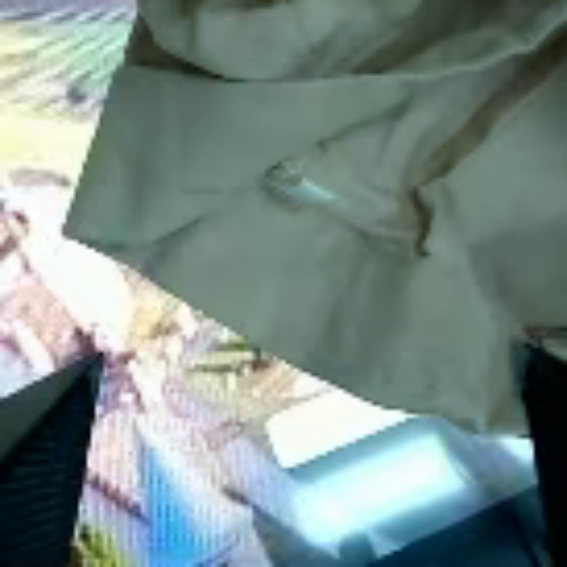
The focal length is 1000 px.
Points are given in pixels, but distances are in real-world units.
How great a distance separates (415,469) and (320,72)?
130 millimetres

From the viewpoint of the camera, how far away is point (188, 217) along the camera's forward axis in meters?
0.24

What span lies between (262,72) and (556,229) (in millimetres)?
110

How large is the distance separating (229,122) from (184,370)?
7.7 centimetres

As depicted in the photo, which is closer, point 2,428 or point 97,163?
point 2,428

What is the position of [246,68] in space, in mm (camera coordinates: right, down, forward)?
(-7, -43, 197)

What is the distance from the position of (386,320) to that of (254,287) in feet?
0.12

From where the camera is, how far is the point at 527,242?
0.27 metres

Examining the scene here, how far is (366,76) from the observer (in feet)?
0.67

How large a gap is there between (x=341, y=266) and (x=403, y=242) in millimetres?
17

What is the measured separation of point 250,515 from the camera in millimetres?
278

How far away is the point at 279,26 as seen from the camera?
0.645 feet

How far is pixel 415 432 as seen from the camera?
11.12 inches

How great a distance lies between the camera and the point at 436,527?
0.967 feet

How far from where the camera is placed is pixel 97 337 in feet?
0.82

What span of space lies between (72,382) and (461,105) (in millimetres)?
170

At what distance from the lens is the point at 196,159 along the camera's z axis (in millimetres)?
215

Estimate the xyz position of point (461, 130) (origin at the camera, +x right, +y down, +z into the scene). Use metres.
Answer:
(0.046, -0.040, 0.255)

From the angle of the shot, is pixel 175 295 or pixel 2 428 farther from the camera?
pixel 175 295

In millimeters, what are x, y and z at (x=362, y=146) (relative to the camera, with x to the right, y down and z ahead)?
(20, -34, 248)
